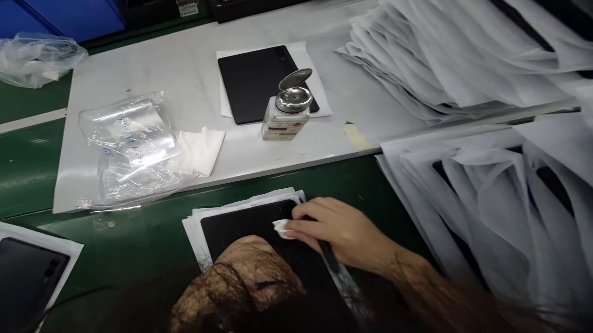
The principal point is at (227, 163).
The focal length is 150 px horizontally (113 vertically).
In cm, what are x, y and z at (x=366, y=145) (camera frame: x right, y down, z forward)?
(22.8, -3.9, 24.0)

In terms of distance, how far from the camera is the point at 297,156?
0.250 metres

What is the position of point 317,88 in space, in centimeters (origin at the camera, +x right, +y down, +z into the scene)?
(17.2, -18.9, 28.0)

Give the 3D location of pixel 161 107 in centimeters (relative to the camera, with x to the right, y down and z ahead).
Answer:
(-13.9, -15.5, 30.8)

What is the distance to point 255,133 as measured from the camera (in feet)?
0.898

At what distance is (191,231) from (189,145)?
19.8 cm

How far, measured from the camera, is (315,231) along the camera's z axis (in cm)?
17.3

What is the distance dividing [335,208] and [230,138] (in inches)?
8.21

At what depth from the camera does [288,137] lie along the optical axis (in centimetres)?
24.5

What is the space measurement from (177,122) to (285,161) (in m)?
0.230

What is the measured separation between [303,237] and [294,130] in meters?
0.196

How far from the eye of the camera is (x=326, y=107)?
0.876 feet

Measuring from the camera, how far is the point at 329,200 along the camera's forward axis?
0.196m

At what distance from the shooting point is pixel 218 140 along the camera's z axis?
0.879 ft

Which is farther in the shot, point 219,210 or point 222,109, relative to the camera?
point 222,109

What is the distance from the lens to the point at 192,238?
0.802ft

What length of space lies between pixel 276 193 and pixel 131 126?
0.900 ft

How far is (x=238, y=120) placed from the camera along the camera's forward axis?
0.279m

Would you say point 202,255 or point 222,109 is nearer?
point 202,255

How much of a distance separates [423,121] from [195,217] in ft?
1.434
